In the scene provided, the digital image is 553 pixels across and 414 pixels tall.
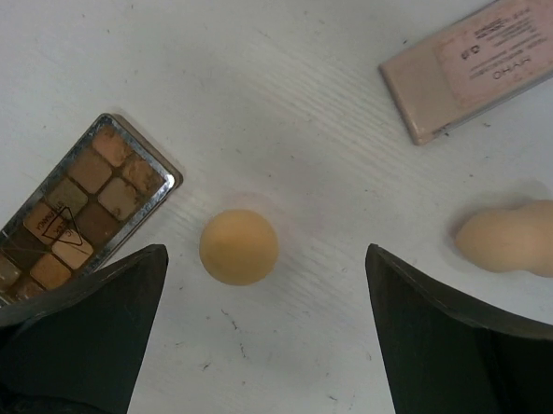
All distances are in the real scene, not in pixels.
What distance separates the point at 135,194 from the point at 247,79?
0.085 meters

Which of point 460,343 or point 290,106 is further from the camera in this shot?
point 290,106

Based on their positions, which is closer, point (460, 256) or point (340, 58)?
point (340, 58)

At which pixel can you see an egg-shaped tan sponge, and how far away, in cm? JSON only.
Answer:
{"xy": [528, 238], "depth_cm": 17.4}

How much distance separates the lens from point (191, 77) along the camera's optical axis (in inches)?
7.50

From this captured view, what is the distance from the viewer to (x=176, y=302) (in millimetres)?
218

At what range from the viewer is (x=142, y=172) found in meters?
0.196

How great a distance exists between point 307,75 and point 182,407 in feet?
0.717

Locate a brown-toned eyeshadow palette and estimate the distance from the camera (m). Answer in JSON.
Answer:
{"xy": [76, 208], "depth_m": 0.202}

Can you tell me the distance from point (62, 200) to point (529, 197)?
10.17 inches

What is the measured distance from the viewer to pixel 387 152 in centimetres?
19.6

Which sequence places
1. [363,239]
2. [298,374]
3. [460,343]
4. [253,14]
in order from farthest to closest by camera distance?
[298,374] → [363,239] → [253,14] → [460,343]

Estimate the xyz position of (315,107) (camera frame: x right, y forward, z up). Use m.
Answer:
(0.020, 0.192, 0.052)

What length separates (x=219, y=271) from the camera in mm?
182

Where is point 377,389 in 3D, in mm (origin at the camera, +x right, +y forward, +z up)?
(64, 228, -116)

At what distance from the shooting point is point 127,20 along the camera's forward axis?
185mm

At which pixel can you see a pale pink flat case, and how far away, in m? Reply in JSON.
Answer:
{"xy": [481, 59], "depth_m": 0.177}

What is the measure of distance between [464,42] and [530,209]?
8.9cm

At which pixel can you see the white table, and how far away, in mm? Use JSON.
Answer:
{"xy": [290, 95], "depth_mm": 191}

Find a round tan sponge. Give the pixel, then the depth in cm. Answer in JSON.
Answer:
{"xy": [238, 247], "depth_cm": 17.5}

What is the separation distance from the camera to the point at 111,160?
0.196 m

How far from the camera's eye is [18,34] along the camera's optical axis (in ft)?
0.617
